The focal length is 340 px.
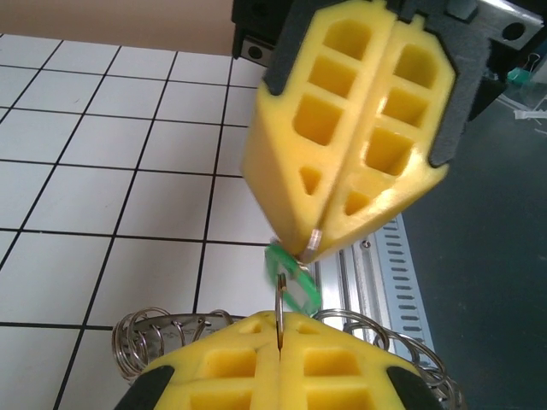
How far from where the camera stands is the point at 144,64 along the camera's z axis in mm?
571

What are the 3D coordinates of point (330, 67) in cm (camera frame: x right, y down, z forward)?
(1.4, -3.5, 8.3)

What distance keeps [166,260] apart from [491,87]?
1.060 feet

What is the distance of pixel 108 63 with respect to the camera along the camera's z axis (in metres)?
0.563

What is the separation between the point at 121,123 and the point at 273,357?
1.600ft

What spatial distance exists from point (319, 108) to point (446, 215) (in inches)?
16.29

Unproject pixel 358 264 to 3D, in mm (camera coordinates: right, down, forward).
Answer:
(97, 64, 378)

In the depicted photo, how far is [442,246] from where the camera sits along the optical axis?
1.327 feet

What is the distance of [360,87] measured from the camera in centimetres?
8.1

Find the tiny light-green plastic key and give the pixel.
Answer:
[291, 278]

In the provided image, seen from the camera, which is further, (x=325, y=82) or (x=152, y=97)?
(x=152, y=97)

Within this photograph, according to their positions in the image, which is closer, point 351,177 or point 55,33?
point 351,177

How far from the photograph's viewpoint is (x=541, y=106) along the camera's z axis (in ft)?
1.961

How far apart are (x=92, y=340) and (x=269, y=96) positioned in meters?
0.315

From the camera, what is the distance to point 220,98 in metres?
0.535

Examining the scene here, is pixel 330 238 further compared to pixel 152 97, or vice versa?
pixel 152 97

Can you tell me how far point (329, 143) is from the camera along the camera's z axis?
80mm

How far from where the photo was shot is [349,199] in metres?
0.082
